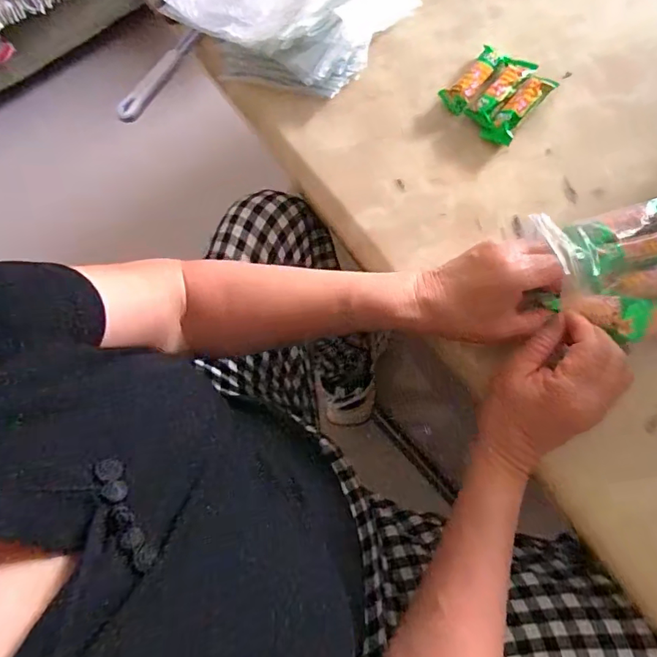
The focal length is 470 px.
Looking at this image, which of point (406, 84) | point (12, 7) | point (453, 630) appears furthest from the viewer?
point (12, 7)

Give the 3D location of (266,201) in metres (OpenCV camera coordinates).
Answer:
(-0.062, -0.141, 0.511)

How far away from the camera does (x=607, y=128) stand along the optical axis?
0.396 meters

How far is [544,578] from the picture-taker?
0.414 meters

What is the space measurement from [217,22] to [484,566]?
1.781ft

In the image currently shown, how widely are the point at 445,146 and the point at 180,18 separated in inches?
12.19

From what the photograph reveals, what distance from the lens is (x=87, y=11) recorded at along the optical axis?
100.2cm

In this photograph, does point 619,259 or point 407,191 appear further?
point 407,191

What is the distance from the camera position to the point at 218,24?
470 mm

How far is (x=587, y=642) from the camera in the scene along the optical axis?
383 millimetres

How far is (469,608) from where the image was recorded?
0.317m

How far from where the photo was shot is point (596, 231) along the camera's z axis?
35.3 cm

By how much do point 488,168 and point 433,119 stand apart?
0.081 metres

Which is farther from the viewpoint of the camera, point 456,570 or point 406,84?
point 406,84

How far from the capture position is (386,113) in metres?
0.454

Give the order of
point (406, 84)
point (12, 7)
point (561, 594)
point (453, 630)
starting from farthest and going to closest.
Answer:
point (12, 7), point (406, 84), point (561, 594), point (453, 630)

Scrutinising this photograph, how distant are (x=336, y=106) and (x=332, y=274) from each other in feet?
0.686

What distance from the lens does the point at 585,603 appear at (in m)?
0.392

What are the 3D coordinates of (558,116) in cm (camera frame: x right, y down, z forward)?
(23.0, -21.1, 40.8)

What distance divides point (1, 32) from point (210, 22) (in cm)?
80.0

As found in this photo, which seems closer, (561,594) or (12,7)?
(561,594)

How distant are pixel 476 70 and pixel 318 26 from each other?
0.161m

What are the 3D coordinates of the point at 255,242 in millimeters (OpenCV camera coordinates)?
(-70, -94, 498)
